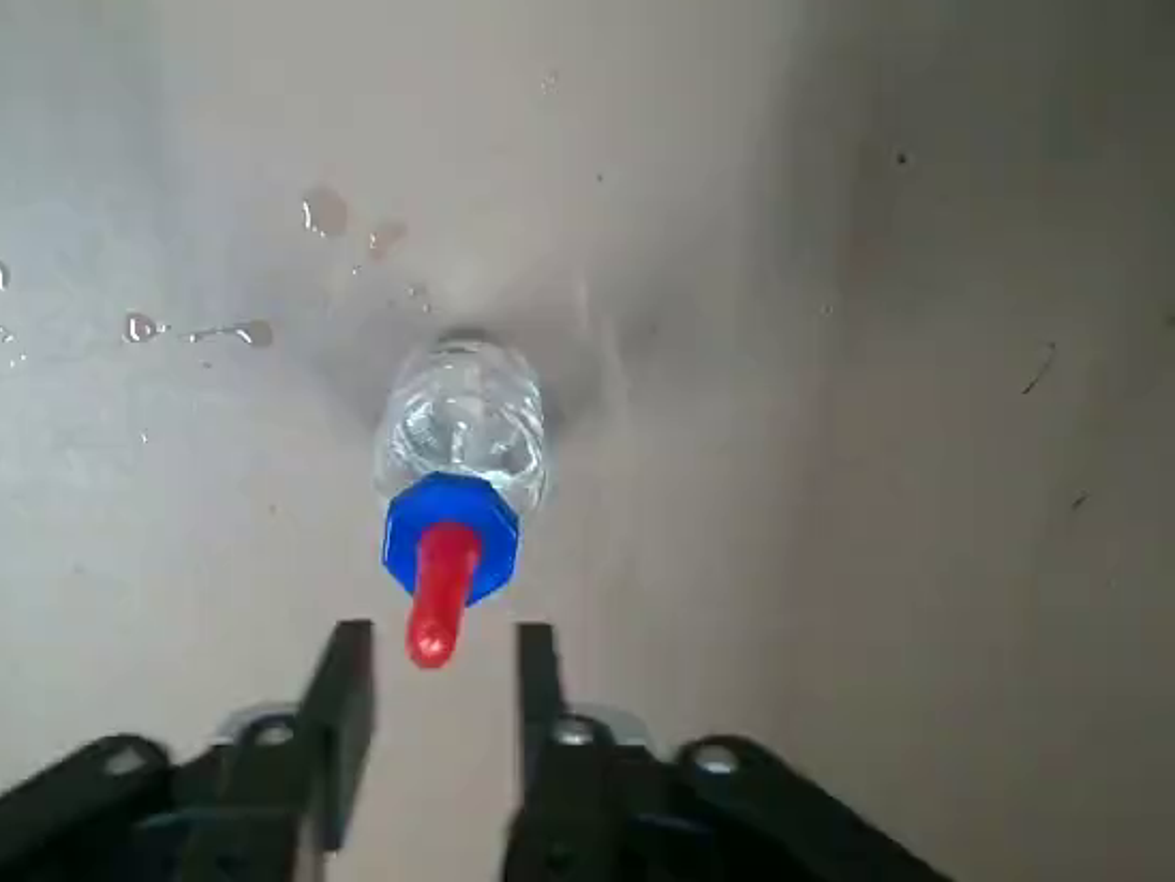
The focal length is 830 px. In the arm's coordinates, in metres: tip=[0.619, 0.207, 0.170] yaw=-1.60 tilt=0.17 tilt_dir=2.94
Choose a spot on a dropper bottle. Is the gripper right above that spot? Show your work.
Dropper bottle: at (459, 444)
Where the gripper would land: (459, 572)
Error right in the image ≈ -0.004 m
Error up in the image ≈ 0.012 m
Image right, in the arm's axes = (cos(yaw), sin(yaw)) = (cos(-1.60), sin(-1.60)) = (-0.029, -1.000)
Image up, in the arm's axes = (-sin(yaw), cos(yaw)) = (1.000, -0.029)
Move = error right * image right + error up * image up = -0.004 * (-0.029, -1.000) + 0.012 * (1.000, -0.029) = (0.012, 0.004) m
Goal = tip + move = (0.619, 0.207) + (0.012, 0.004) = (0.631, 0.211) m
Distance to move = sqrt(0.012^2 + 0.004^2) = 0.013 m
Lined up (within 0.02 m)? 0.013 < 0.02, so yes
